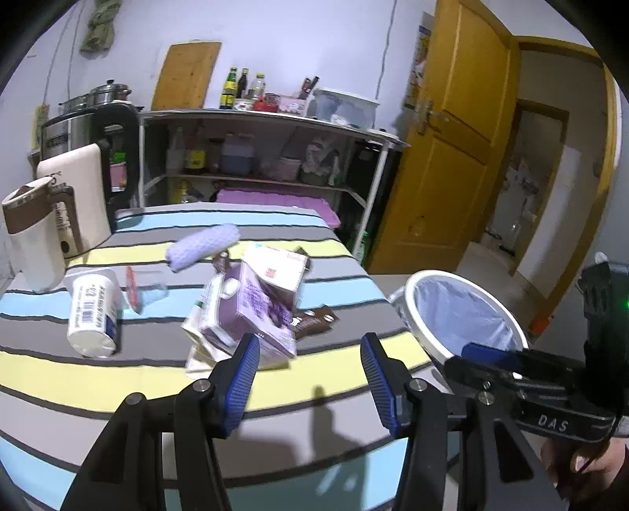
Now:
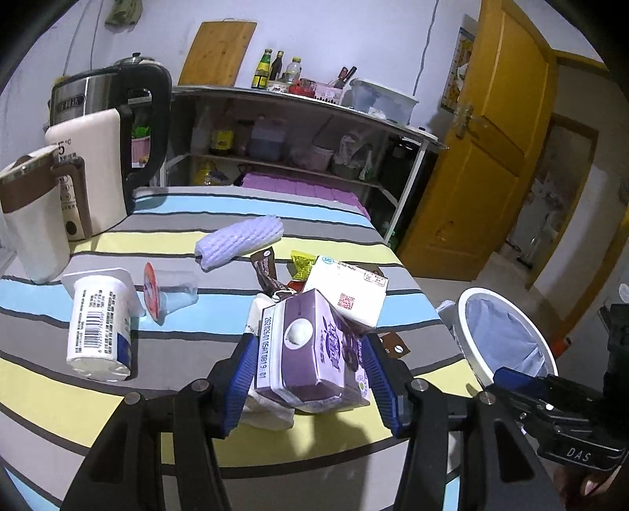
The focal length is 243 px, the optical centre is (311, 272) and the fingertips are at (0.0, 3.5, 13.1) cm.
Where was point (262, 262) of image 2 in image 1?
[219, 262]
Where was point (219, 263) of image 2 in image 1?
[185, 265]
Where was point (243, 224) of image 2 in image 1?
[204, 232]
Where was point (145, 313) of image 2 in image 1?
[127, 306]
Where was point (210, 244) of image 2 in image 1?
[177, 250]
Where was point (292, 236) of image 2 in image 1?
[248, 240]
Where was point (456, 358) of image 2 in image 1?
[398, 331]
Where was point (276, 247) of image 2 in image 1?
[233, 250]
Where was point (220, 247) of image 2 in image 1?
[185, 251]
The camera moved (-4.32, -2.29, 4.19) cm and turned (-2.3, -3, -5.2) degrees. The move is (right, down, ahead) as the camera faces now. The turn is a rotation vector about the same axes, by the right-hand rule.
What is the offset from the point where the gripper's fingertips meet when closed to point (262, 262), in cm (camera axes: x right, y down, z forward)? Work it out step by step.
Same point in image 1: (219, 262)
Lens distortion: too large to triangulate
Estimated depth ≈ 23.0 cm
Right of the camera = (x − centre x) × depth ÷ focal length = (262 − 311) × 23.0 ÷ 243 = -4.6 cm
Down from the camera = (y − centre y) × depth ÷ focal length = (262 − 272) × 23.0 ÷ 243 = -0.9 cm
From the fingertips = (right, down, depth) − fingertips = (-4.6, -0.9, 23.0) − (0.0, 3.5, 13.1) = (-4.6, -4.4, 9.9) cm
If I closed now, would that point be between the fingertips? no
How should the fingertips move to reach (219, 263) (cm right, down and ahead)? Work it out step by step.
Same point in image 1: (185, 265)
Lens distortion: too large to triangulate
Estimated depth ≈ 22.0 cm
Right of the camera ≈ -8.8 cm
Down from the camera ≈ -0.9 cm
From the fingertips = (right, down, depth) − fingertips = (-8.8, -0.9, 22.0) − (0.0, 3.5, 13.1) = (-8.8, -4.4, 8.9) cm
If I closed now, would that point be between the fingertips? no
